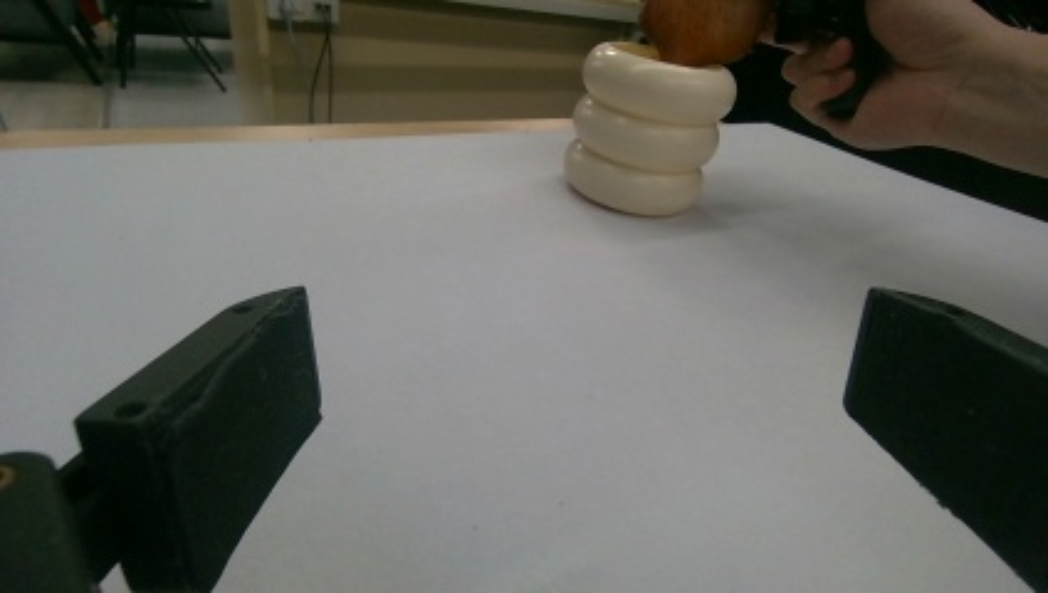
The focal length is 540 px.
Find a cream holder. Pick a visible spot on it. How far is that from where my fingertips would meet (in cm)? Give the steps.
Where the fingertips would meet: pixel (571, 306), depth: about 11.2 cm
Cream holder: pixel (656, 105), depth: about 33.2 cm
Forward = object depth - fingertip depth = 33.2 - 11.2 = 22.0 cm
Right of the fingertips: about 7.2 cm
Down from the fingertips: about -12.1 cm
Straight-line distance = sqrt(forward^2 + right^2 + down^2) = sqrt(22.0^2 + 7.2^2 + (-12.1)^2) = 26.1 cm
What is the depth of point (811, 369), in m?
0.254
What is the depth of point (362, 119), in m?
1.545
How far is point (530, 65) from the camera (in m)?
1.703
